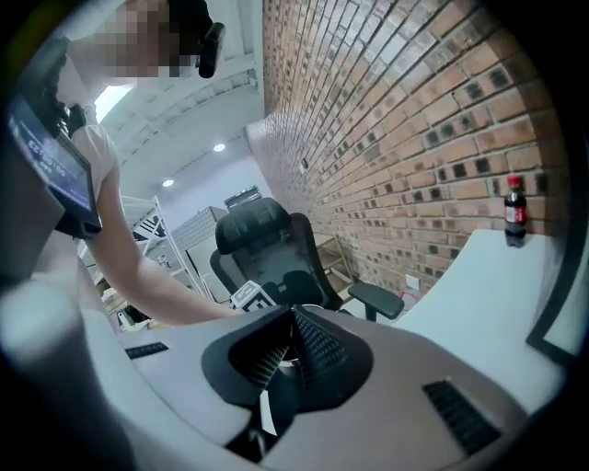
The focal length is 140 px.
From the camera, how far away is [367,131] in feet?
1.571

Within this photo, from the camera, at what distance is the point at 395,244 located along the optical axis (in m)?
0.658

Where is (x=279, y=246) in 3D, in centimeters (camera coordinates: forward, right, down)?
(63.2, -6.2, 5.4)

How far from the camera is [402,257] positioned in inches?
24.93

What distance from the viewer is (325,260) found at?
4.441 ft

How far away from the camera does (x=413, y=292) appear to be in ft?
2.011

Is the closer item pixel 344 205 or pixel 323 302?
pixel 323 302

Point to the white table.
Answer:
[479, 277]

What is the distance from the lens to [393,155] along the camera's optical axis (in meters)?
0.437

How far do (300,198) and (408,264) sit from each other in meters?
1.662

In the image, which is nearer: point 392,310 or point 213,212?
point 392,310

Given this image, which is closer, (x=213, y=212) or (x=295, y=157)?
(x=295, y=157)

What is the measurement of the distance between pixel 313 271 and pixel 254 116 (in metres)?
2.186

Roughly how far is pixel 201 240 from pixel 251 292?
111.03 inches

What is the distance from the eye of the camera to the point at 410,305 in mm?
461

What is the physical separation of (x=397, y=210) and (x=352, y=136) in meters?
0.425

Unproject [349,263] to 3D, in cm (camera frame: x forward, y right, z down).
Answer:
(138.3, 59.5, 30.8)

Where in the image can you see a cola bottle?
(515, 211)

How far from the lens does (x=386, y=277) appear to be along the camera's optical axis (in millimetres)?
851
